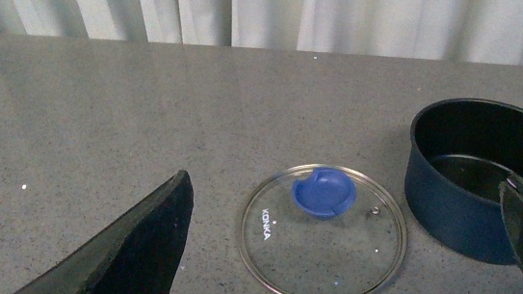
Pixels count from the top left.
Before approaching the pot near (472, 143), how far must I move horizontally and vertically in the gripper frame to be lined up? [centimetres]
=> The gripper should go 19.3 cm to the right and 20.3 cm down.
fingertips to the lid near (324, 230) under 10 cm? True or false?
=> False.
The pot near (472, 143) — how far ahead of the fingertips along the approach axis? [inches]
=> Around 12.0 in to go.
